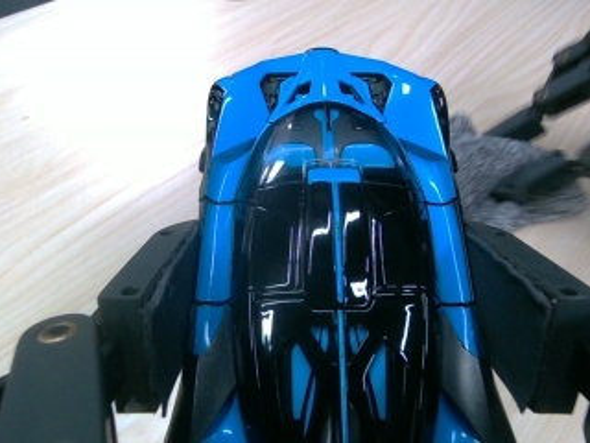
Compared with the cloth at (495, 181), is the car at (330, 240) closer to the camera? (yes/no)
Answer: Yes.
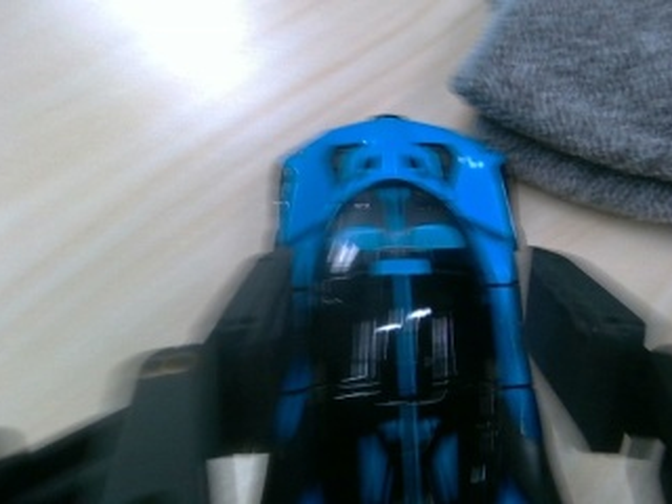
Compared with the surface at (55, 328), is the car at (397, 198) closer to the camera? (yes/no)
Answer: Yes.
